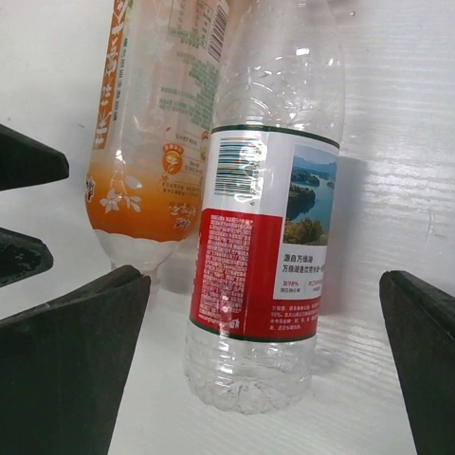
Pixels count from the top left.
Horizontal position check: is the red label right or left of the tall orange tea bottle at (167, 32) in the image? right
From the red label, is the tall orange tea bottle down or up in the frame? up
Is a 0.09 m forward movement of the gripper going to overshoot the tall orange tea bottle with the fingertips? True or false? false
